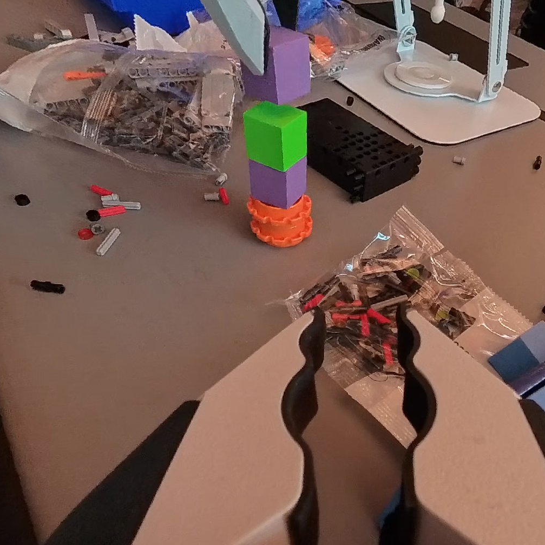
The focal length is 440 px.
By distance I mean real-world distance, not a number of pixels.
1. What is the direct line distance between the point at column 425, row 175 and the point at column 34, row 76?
30.8 centimetres
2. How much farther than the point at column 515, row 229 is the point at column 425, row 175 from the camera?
5.5 centimetres
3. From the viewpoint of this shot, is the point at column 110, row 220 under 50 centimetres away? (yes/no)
yes
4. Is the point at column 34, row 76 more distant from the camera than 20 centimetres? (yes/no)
yes
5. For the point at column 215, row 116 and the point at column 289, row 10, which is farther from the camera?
the point at column 215, row 116
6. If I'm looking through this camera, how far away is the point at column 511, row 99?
46.8 centimetres
